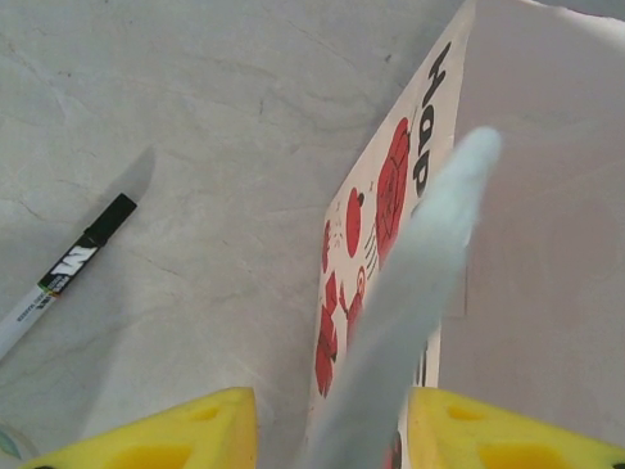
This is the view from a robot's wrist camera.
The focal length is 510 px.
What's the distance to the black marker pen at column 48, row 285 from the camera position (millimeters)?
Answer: It's roughly 339 mm from the lens.
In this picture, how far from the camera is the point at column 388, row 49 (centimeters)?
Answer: About 41.1 cm from the camera.
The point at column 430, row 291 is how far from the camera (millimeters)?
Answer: Around 113 mm.
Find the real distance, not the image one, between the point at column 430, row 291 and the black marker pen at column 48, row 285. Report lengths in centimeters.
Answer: ~30.4 cm
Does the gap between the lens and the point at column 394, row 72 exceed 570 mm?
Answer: No
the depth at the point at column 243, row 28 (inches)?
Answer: Around 15.9 in.
